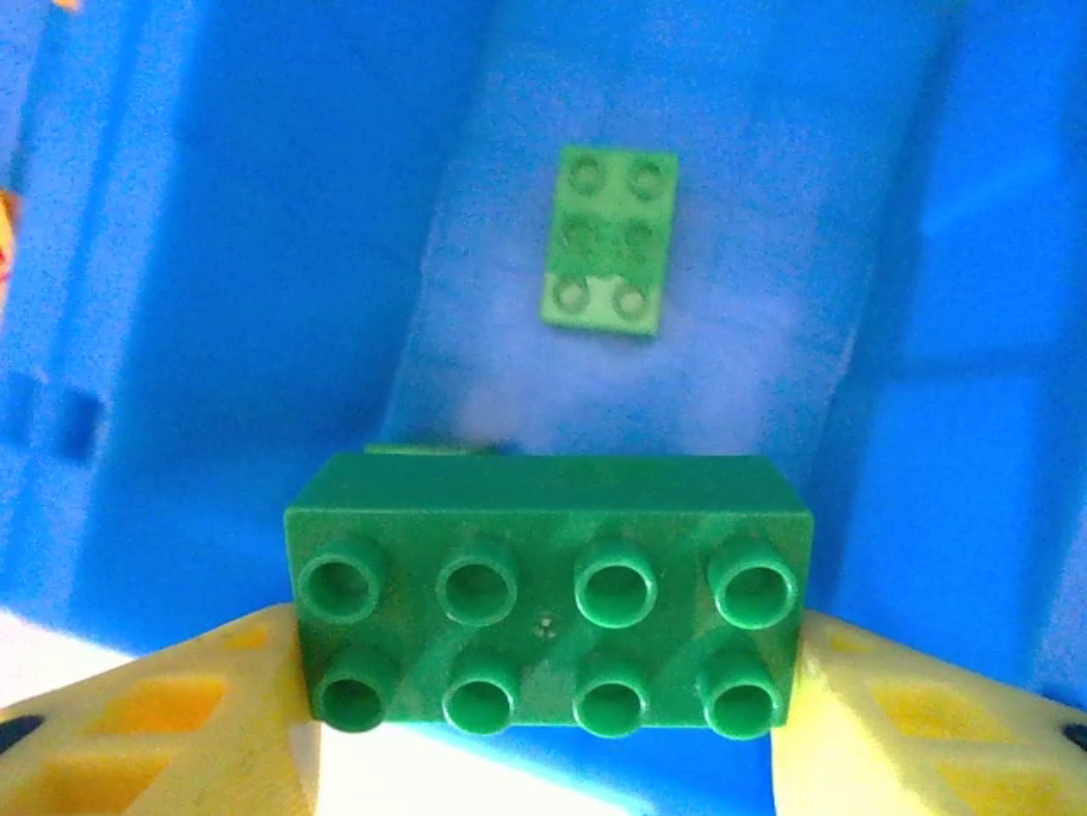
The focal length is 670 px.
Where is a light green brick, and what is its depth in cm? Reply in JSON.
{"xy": [607, 238], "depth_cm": 18.3}
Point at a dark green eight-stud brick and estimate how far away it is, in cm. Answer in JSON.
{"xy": [544, 614], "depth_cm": 8.1}
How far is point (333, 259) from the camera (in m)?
0.152
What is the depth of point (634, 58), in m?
0.194
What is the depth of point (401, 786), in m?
0.211
